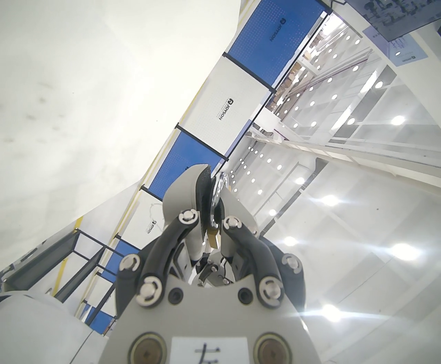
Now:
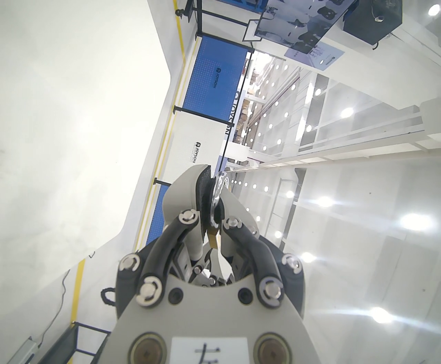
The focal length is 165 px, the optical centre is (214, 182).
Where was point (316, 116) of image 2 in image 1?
[365, 111]
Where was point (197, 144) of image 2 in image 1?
[230, 101]
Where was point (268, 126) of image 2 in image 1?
[310, 102]
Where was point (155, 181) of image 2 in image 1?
[176, 126]
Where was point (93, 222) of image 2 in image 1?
[124, 173]
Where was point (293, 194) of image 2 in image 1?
[303, 182]
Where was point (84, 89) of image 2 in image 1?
[155, 49]
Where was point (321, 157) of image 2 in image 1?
[349, 156]
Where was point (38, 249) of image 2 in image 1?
[78, 195]
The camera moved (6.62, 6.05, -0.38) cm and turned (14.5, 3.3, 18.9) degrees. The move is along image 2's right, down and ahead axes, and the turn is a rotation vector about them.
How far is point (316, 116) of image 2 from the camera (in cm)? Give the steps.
Same point in image 1: (365, 111)
Lens distortion: too large to triangulate
Depth ≈ 650.2 cm
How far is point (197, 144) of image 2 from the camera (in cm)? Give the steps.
Same point in image 1: (230, 101)
Lens distortion: small
Corrected for the turn = (230, 101) rotated by (-14.5, -3.3, -18.9) degrees = (201, 148)
Disparity in x = 201 - 197 = 4 px, too small to triangulate
Depth ≈ 316.2 cm
